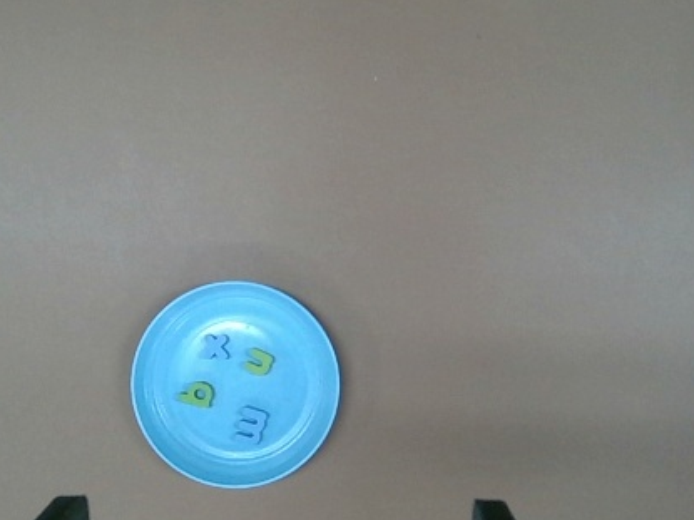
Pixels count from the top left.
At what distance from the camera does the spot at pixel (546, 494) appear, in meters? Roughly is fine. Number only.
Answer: 0.65
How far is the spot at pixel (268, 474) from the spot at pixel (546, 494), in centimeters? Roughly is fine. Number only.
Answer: 28
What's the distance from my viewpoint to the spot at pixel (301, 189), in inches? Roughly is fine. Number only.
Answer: 25
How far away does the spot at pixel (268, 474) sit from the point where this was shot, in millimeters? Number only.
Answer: 615
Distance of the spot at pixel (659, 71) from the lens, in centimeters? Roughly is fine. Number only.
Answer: 67
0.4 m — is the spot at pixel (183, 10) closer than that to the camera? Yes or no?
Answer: No
